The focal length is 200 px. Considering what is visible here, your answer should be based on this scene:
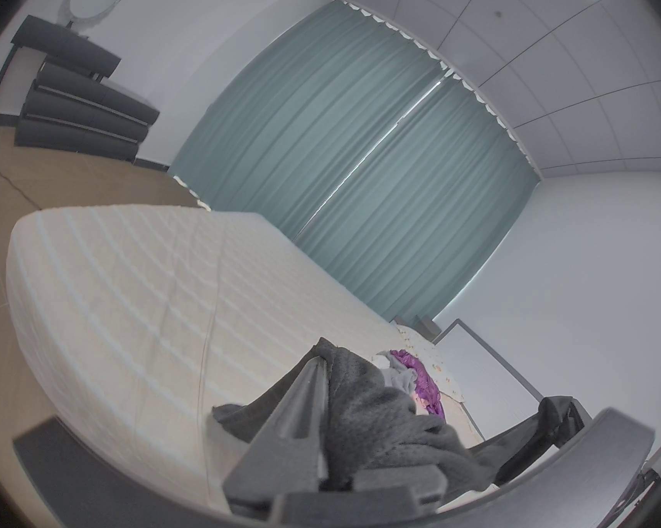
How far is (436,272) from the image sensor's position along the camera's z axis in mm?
1906

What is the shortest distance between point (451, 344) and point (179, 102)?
332.2 cm

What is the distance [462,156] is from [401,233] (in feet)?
3.414

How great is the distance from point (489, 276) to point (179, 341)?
2.332 m

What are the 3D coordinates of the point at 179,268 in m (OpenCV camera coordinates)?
(-0.398, 0.014, 0.450)

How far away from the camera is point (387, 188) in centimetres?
171.9

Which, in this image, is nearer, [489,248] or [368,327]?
[368,327]

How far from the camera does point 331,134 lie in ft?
5.308

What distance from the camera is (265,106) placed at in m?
1.563

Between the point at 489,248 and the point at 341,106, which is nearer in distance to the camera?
the point at 341,106

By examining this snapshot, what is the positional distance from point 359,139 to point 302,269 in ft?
4.285

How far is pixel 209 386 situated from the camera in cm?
29.4

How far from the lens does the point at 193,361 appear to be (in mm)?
308

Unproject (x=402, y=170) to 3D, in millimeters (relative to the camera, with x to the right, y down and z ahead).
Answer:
(664, -865, 1674)

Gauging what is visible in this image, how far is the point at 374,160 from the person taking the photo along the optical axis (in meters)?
1.663

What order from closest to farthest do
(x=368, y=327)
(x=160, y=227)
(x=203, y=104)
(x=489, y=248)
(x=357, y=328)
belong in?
(x=160, y=227), (x=357, y=328), (x=368, y=327), (x=203, y=104), (x=489, y=248)

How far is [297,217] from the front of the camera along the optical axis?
1804 mm

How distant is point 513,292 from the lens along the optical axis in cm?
132.0

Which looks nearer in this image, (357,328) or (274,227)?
(357,328)

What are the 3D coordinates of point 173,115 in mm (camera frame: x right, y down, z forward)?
(-1488, -1385, 1292)

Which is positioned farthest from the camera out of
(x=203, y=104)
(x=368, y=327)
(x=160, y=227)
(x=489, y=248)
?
(x=489, y=248)

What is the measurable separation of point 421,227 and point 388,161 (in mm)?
701

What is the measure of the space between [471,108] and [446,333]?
235.3cm
